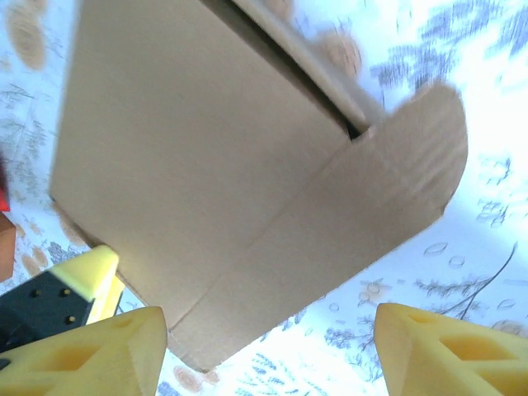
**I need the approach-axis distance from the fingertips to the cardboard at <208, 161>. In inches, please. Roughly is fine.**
3 inches

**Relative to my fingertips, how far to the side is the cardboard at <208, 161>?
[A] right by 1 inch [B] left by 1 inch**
[B] left by 1 inch

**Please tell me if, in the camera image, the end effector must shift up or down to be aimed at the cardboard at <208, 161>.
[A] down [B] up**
[B] up

